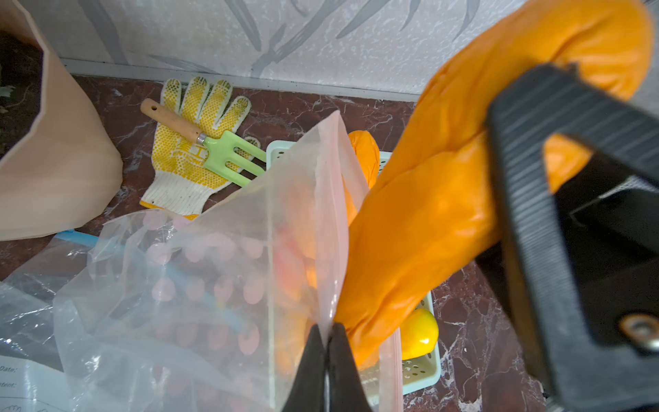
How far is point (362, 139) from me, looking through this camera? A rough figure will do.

32 centimetres from the camera.

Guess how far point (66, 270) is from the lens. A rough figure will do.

The depth is 28 centimetres.

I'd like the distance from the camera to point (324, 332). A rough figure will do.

Roughly 8 centimetres.

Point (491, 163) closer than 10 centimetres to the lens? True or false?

True

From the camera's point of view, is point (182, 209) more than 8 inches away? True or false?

True

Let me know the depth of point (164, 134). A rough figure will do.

Somewhere near 35 centimetres.

